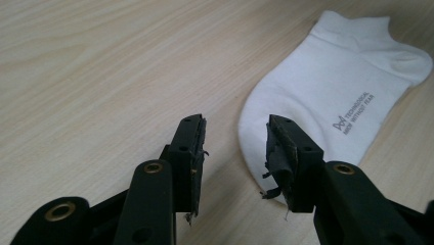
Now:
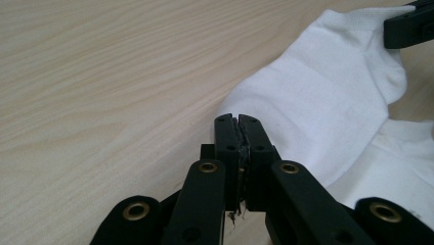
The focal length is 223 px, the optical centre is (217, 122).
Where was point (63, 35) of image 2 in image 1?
out of view
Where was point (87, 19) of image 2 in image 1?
out of view
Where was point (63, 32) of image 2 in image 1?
out of view
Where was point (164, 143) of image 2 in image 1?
[127, 58]
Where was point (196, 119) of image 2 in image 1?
[157, 37]
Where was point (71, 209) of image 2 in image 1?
[40, 116]
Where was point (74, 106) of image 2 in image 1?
[33, 34]
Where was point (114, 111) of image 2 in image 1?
[75, 36]
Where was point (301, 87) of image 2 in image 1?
out of view
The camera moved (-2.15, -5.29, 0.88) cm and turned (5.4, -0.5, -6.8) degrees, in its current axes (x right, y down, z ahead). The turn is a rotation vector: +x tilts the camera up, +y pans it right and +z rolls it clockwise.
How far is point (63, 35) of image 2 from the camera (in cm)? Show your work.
Match in image 1: out of view, so can't triangulate
Estimated depth ≈ 19.7 cm
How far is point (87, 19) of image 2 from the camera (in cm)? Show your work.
Match in image 1: out of view, so can't triangulate
Estimated depth ≈ 21.3 cm
